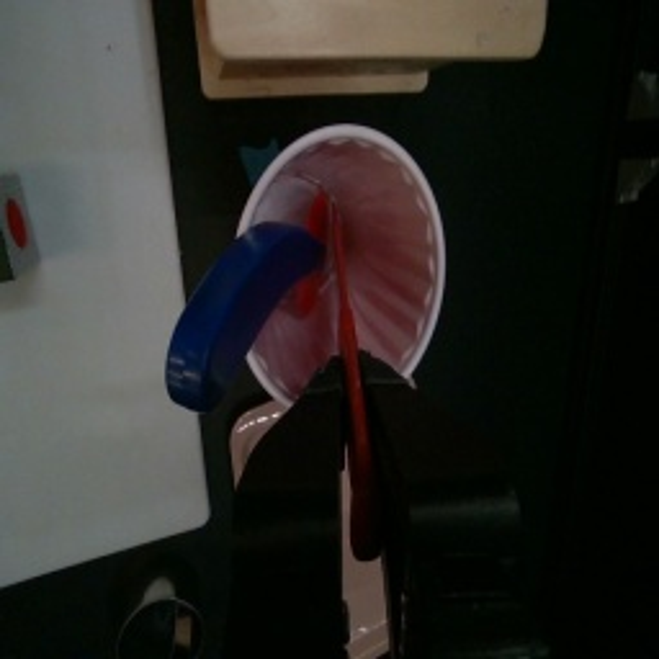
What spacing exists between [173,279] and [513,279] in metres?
0.283

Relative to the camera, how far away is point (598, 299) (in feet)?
1.306

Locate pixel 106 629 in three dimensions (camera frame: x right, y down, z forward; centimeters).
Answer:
(-17.1, 17.0, 30.2)

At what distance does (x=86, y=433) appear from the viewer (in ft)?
0.874

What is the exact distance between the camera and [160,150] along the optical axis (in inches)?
9.61

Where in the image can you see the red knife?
(353, 413)

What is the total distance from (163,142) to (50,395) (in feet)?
0.459

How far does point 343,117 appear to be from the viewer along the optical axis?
0.907 feet

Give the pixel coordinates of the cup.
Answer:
(389, 207)

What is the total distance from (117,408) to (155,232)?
0.305 feet

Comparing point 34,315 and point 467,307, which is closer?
point 34,315

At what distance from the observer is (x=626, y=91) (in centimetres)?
35.4

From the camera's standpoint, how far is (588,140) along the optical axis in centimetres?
35.3

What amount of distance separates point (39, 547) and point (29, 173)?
0.610 feet

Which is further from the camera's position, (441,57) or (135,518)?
(135,518)

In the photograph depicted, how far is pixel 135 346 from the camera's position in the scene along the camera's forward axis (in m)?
0.265

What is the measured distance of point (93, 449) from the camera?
0.270 meters

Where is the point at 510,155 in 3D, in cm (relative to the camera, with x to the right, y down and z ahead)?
(14.7, -10.8, 32.9)

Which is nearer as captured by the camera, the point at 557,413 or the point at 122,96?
the point at 122,96
